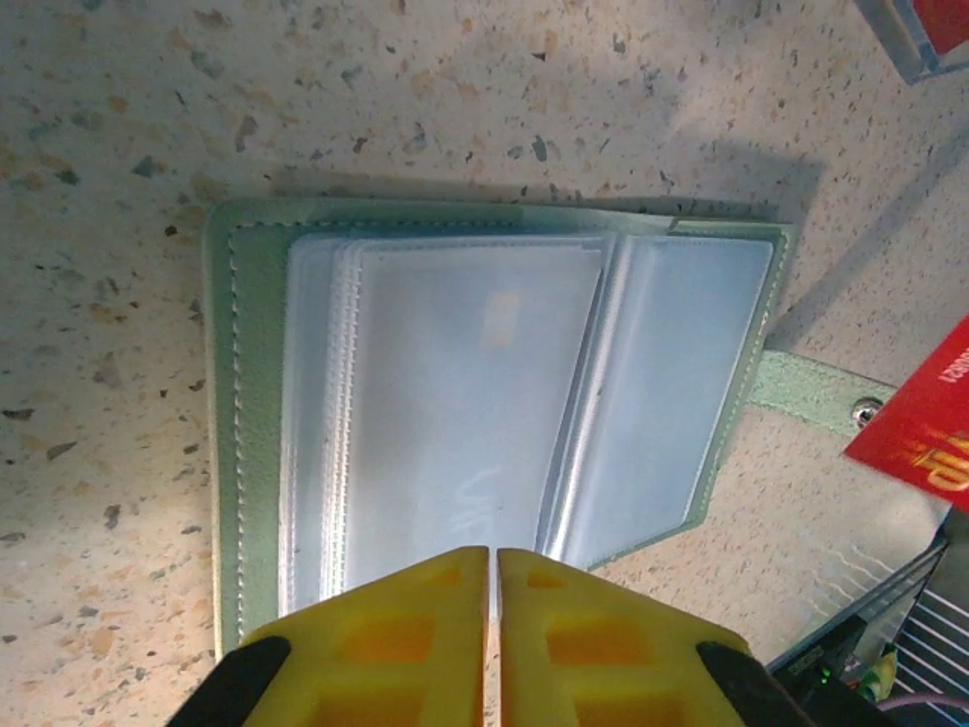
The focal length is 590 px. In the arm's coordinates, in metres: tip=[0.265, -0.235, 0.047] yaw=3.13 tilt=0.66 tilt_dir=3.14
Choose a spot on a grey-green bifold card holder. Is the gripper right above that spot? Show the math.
Grey-green bifold card holder: at (442, 377)
Spot straight below the gripper: (403, 489)
Error right in the image ≈ 0.010 m
Error up in the image ≈ 0.021 m
Image right, in the arm's axes = (cos(yaw), sin(yaw)) = (cos(3.13), sin(3.13)) = (-1.000, 0.012)
Image up, in the arm's axes = (-sin(yaw), cos(yaw)) = (-0.012, -1.000)
Move = error right × image right + error up × image up = 0.010 × (-1.000, 0.012) + 0.021 × (-0.012, -1.000) = (-0.010, -0.021) m
New position = tip + move = (0.265, -0.235) + (-0.010, -0.021) = (0.255, -0.256) m
Distance to move = √((-0.010)² + (-0.021)²) = 0.023 m
Lined up (within 0.02 m)? 0.023 ≥ 0.02, so no
